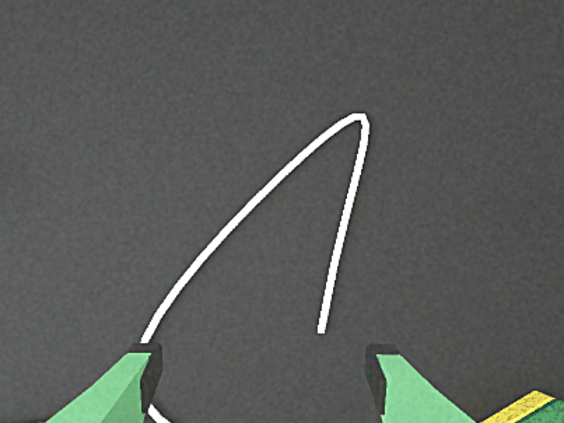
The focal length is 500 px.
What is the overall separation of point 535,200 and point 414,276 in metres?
0.088

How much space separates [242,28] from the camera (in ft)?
0.994

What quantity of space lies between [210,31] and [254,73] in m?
0.036

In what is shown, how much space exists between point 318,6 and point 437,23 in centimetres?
7.5

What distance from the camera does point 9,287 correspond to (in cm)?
27.5

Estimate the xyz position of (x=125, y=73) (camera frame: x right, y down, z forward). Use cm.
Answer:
(-9.2, -8.1, 29.4)

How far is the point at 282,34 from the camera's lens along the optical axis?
0.305 meters

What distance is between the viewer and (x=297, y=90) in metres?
0.302

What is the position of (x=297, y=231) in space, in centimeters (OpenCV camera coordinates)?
(0.9, 1.2, 29.2)

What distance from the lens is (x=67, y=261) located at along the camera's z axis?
0.915 ft

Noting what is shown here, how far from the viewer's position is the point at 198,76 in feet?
0.975

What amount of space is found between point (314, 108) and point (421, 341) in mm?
150

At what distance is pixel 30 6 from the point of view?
0.293m

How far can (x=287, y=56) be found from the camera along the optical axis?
303 mm

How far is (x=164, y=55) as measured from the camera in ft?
0.974

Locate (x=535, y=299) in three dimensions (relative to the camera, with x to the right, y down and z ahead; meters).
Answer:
(0.149, 0.052, 0.300)
